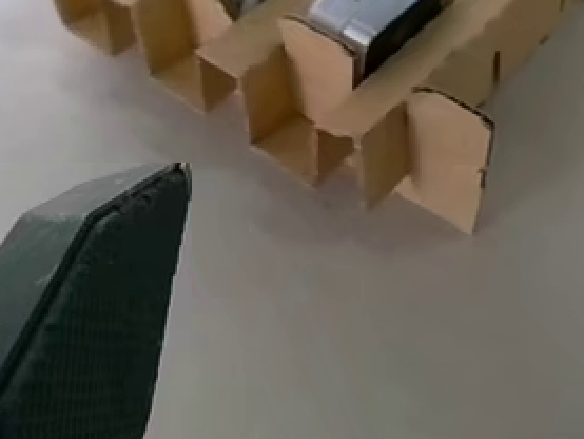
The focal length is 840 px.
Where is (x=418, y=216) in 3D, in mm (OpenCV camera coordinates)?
(38, -1, 246)

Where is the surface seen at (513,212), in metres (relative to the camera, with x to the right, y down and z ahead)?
(0.066, -0.002, 0.244)

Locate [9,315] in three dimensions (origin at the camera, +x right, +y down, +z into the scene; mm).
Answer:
(-22, 7, 69)

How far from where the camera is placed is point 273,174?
25.8cm

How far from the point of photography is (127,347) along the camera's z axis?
84 mm

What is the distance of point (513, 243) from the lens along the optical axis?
237mm

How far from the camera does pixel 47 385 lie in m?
0.069

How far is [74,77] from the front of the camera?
285mm

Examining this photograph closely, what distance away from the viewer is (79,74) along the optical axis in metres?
0.286

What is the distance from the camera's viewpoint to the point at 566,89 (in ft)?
0.900

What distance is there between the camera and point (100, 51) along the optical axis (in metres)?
0.292

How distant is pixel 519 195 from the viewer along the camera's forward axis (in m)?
0.248
